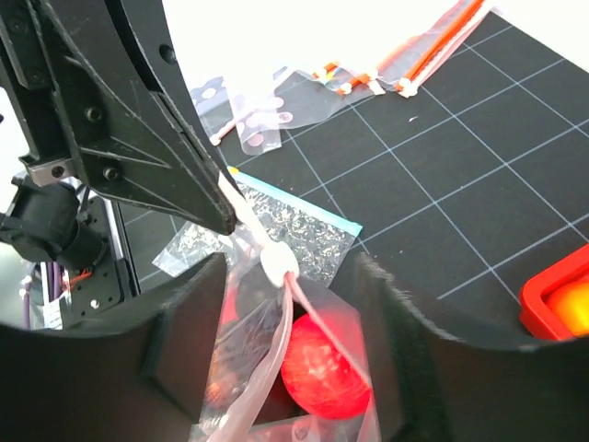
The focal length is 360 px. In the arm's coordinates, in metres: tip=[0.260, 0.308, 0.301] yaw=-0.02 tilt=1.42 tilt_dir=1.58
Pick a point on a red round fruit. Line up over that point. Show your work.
Red round fruit: pixel (322, 382)
Where the gripper would land: (293, 272)
Error right in the image: about -0.003 m
Error up in the image: about -0.028 m
Image right, in the arm's axes = (cos(yaw), sin(yaw)) = (cos(-0.02), sin(-0.02)) = (1.000, -0.020)
Image up, in the arm's axes = (-sin(yaw), cos(yaw)) = (0.020, 1.000)
Move = error right * image right + error up * image up = -0.003 * (1.000, -0.020) + (-0.028) * (0.020, 1.000) = (-0.004, -0.028) m
Goal = tip + move = (0.260, 0.308) + (-0.004, -0.028) = (0.256, 0.280) m
Length of the move = sqrt((-0.004)^2 + (-0.028)^2) = 0.028 m
Lined up before the move (within 0.02 m)? 0.028 >= 0.02, so no
